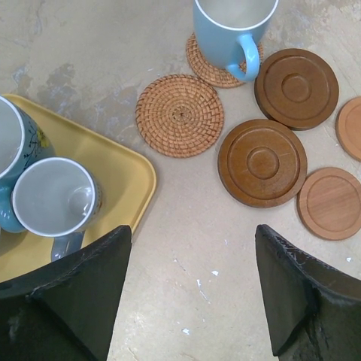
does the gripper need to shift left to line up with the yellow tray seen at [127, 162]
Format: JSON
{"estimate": true}

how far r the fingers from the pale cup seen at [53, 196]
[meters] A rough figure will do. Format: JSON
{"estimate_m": 0.21}

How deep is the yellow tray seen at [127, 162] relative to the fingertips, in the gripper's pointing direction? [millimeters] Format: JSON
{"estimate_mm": 169}

